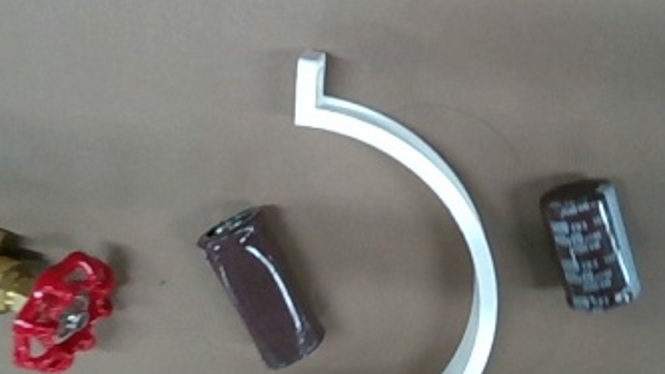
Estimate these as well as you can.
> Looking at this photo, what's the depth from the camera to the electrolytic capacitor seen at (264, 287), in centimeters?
31.3 centimeters
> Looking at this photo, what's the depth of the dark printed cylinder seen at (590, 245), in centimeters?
29.9 centimeters
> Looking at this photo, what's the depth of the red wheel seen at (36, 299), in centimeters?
29.6 centimeters
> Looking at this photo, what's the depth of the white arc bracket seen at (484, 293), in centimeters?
31.0 centimeters
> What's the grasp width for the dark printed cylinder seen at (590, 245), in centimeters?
2.9 centimeters
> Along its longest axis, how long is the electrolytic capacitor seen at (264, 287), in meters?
0.065 meters
